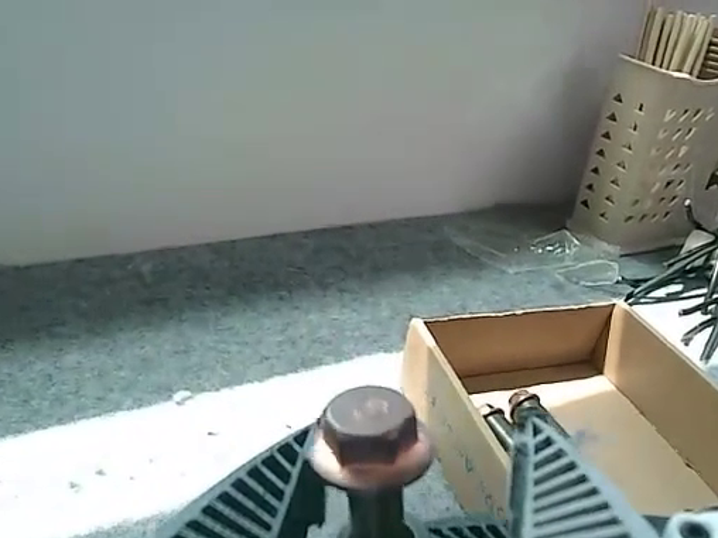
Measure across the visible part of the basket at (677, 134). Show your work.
Actual size ≈ 15.5 cm
Opposite edges: (638, 251), (697, 79)
Size in pixels = √((697 - 638)² + (251 - 79)²) = 182 px
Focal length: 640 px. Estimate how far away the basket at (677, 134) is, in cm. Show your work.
Distance = focal length · actual size / size in pixels = 640 · 15.5 / 182 = 54.5 cm
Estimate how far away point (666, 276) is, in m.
0.539
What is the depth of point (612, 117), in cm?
55.9
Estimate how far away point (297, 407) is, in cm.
37.2
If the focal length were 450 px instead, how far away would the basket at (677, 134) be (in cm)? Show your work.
Distance = focal length · actual size / size in pixels = 450 · 15.5 / 182 = 38.3 cm
